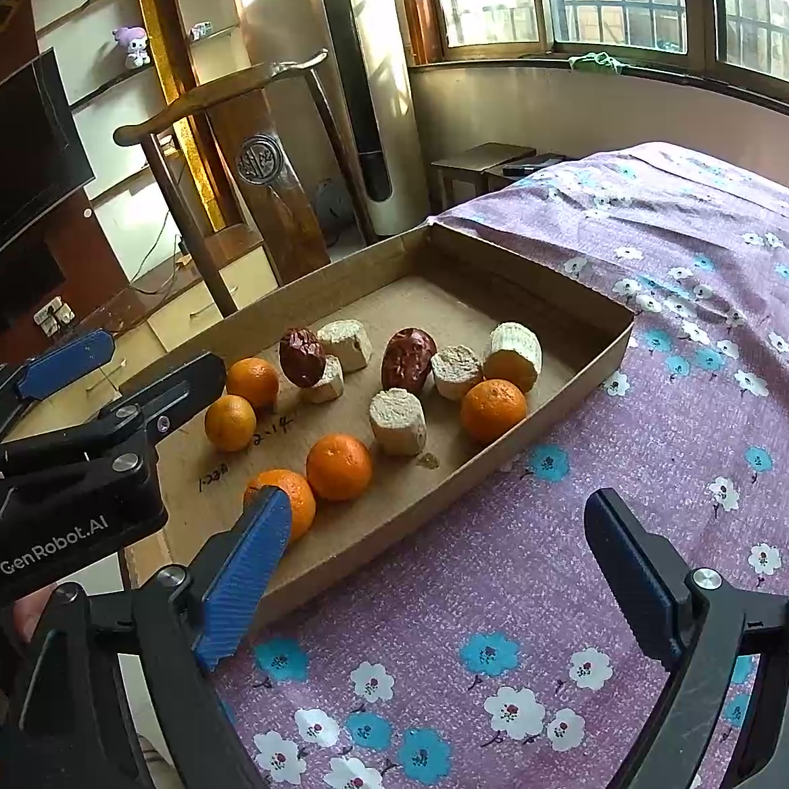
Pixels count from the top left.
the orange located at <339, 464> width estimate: 0.03 meters
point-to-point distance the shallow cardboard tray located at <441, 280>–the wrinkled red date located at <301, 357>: 0.16 meters
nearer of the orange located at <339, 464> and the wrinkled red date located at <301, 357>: The orange
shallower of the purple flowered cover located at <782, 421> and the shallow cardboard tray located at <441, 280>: The purple flowered cover
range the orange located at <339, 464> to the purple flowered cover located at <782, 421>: 0.27 meters
